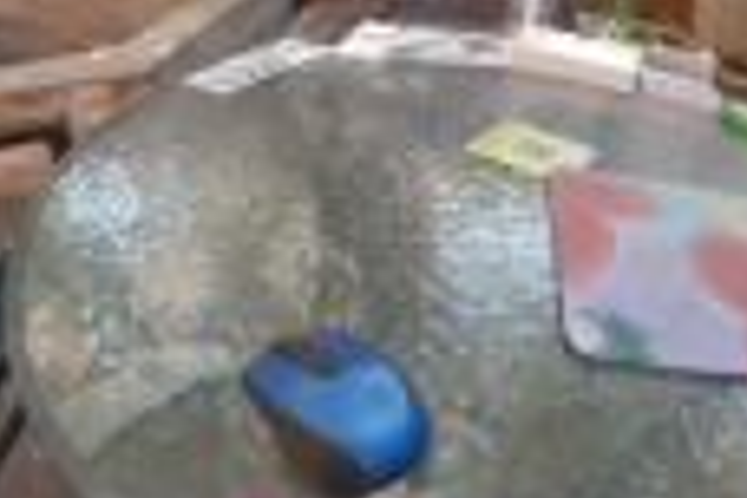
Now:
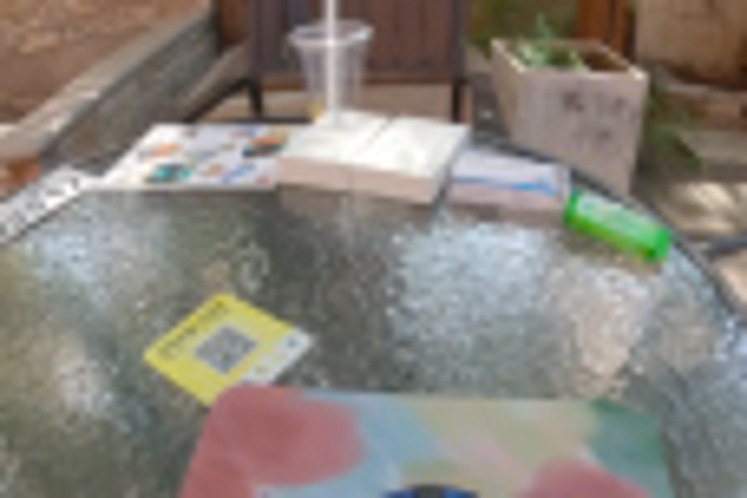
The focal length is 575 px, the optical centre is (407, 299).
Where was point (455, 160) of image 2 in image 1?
[640, 67]
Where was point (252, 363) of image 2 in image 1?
[559, 158]
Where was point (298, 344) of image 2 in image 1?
[586, 153]
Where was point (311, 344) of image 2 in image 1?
[595, 155]
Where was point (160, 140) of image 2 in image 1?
[375, 31]
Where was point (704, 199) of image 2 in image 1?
out of view
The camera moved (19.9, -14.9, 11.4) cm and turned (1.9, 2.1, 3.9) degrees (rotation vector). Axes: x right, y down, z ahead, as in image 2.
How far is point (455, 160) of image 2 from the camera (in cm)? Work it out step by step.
Match in image 1: (640, 67)
Lens distortion: too large to triangulate
Depth by eye ~ 53.3 cm
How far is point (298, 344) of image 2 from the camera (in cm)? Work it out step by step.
Match in image 1: (586, 153)
Lens distortion: too large to triangulate
Depth by eye ~ 36.1 cm
